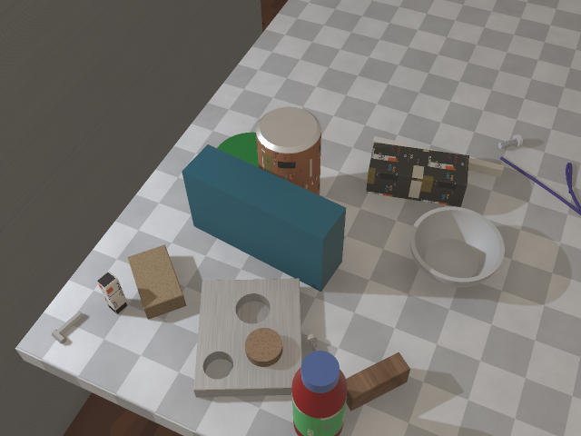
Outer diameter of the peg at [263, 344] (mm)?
35mm
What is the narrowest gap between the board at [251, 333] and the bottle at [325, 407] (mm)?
6mm
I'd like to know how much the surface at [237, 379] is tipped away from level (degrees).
0°
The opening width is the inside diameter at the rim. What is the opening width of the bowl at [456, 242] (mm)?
86mm
